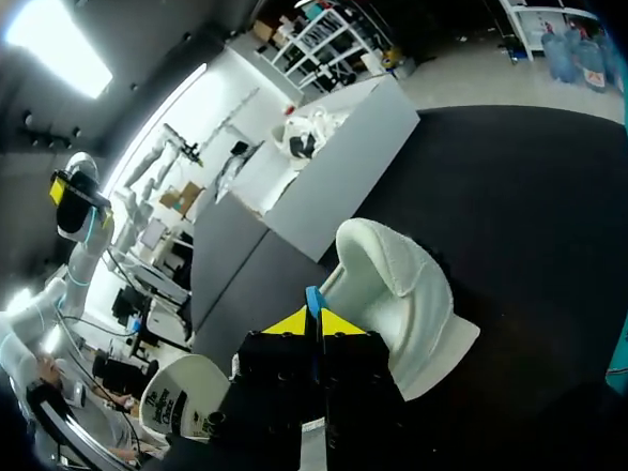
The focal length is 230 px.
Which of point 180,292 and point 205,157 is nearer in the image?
point 180,292

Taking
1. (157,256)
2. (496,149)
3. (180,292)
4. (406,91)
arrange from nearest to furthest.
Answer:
(496,149), (180,292), (406,91), (157,256)

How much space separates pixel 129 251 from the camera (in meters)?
1.440

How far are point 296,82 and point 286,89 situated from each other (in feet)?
0.893

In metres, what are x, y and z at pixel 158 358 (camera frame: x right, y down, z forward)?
(-2.810, 2.243, 2.950)

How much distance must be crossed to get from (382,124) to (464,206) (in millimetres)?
166

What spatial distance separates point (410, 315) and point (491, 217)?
14.9 cm

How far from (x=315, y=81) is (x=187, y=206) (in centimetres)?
353.5

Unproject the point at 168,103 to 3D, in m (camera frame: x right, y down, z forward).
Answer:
(-2.905, -2.602, 3.247)

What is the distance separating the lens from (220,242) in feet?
2.278

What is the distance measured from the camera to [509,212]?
14.6cm

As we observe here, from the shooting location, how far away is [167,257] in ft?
12.286

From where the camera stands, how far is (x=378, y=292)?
130mm

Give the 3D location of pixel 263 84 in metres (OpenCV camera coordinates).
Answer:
(-1.059, -3.151, 3.890)

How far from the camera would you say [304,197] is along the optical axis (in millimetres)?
259

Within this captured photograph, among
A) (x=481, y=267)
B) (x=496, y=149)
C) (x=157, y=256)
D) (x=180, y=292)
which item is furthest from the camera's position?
(x=157, y=256)

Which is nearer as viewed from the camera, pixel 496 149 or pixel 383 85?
pixel 496 149

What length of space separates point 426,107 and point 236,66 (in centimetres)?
396.4

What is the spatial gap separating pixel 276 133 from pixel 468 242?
1.570 ft

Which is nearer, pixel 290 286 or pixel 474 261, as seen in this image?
pixel 474 261

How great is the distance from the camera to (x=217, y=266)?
590 mm

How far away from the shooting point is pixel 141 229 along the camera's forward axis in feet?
4.407

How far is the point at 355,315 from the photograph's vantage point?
0.452 feet
